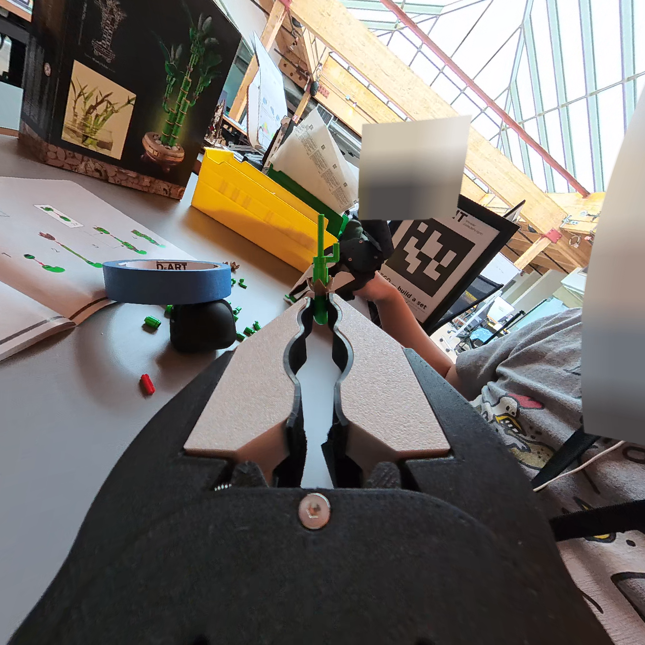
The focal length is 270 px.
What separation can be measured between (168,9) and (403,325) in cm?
53.2

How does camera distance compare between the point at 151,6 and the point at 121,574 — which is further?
the point at 151,6

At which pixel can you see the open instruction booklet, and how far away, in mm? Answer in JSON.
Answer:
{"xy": [45, 251], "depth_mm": 218}

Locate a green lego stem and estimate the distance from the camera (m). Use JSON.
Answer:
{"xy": [321, 265], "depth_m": 0.135}

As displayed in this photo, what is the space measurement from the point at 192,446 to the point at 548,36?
7830 mm

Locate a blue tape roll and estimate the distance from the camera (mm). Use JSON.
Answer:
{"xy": [167, 281], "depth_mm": 196}

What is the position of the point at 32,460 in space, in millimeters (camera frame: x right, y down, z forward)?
(-136, 65, 127)

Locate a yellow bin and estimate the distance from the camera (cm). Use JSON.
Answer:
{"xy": [258, 213], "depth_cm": 51.7}

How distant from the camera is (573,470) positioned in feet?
0.771

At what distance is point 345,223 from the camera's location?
103.7cm

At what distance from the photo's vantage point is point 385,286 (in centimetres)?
49.6

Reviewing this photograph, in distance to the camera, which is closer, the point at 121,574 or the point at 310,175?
the point at 121,574

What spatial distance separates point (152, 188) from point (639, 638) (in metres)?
0.681

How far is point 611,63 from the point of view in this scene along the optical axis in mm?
4247

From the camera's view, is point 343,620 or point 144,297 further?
point 144,297

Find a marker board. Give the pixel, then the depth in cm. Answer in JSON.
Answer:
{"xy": [432, 265], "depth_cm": 66.4}

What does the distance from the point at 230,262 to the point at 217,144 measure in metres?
0.729

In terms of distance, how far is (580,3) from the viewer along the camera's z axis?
4.042m

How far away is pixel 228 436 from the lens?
0.068 metres

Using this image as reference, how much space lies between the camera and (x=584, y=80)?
468.5cm

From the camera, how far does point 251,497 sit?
0.052 m

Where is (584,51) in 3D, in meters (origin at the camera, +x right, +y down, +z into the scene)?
(4.285, -4.428, 4.428)
